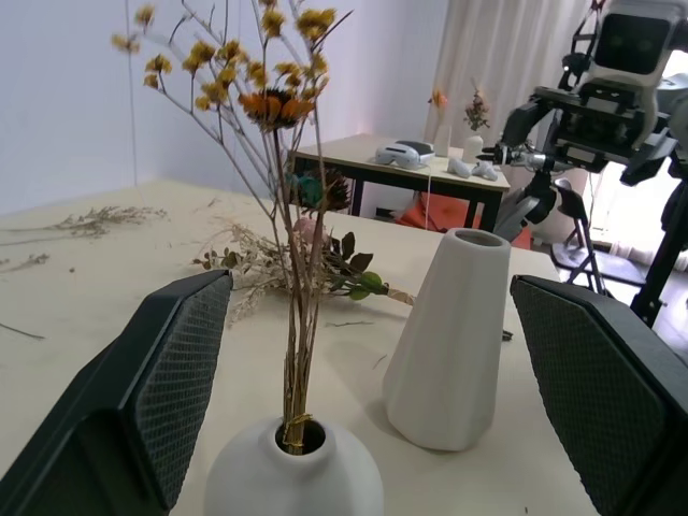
The spot at (661, 155) and the spot at (346, 325): which is further from the camera? spot at (346, 325)
When you look at this picture and think about how far things are from the camera, which would you say is nearer, the spot at (163, 407) or the spot at (453, 466)? spot at (163, 407)
Okay, the spot at (266, 22) versus the spot at (40, 341): which one's closer to the camera? spot at (266, 22)
Estimate depth: the spot at (278, 256). Measure in cm. Leave out the unit. 46
How far do you reckon the spot at (346, 325) is from the spot at (163, 407)? Measure in cm. Leave out the unit. 39
How long would a straight line from the spot at (661, 155) to the spot at (266, 22) be? Measure in cm. Leave out the unit. 29
